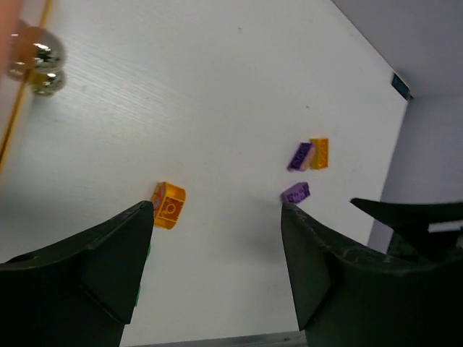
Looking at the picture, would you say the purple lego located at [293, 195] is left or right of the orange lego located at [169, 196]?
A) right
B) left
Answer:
A)
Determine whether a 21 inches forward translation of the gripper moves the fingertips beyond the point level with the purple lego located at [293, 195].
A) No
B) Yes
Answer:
B)
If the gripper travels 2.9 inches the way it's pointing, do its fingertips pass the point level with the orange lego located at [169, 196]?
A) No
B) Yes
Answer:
A)
